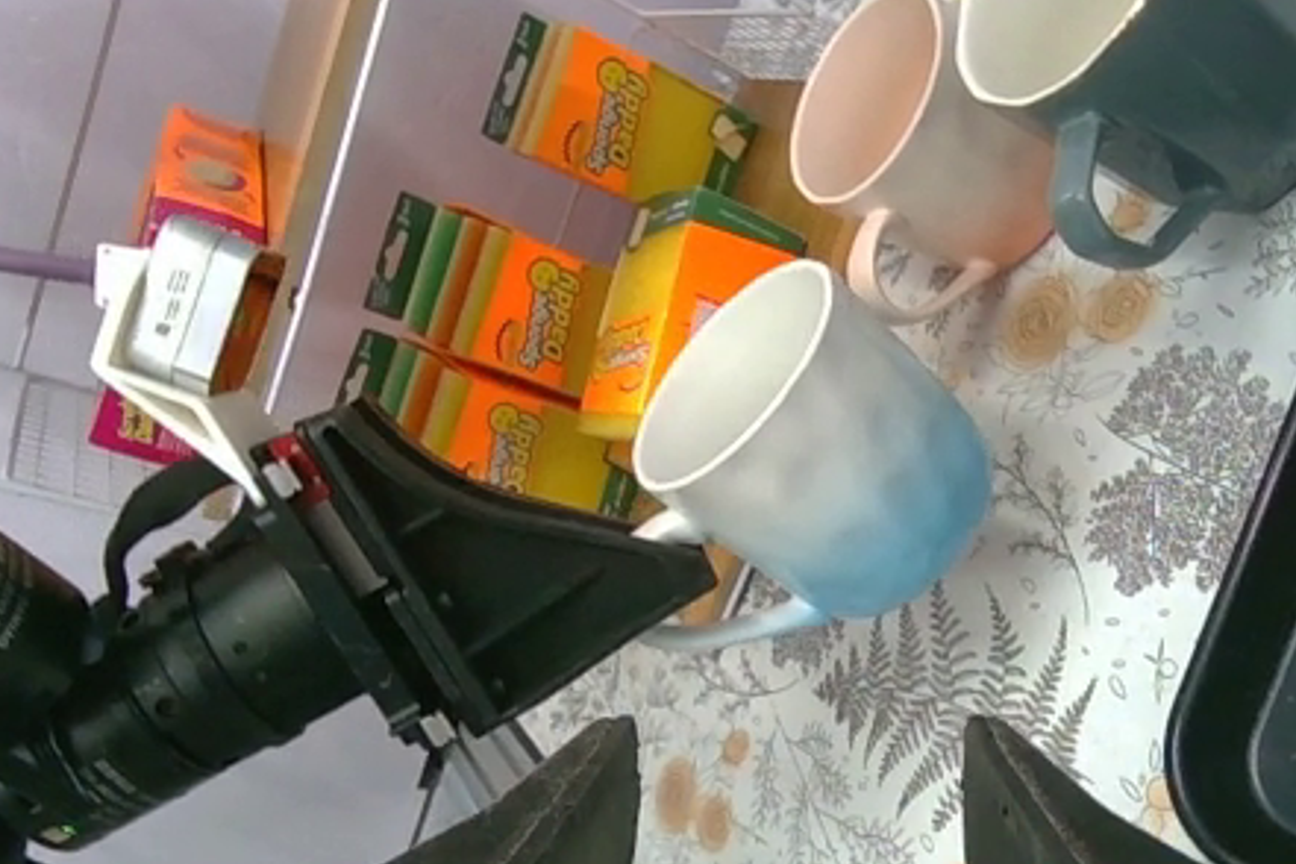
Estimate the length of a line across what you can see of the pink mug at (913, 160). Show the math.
Actual span: about 11.4 cm
Endpoints: (832, 42), (992, 274)
Span in pixels = sqrt((992 - 832)^2 + (274 - 42)^2) = 282 px
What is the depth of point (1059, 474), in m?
0.44
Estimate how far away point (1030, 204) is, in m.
0.45
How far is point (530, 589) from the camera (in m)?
0.34
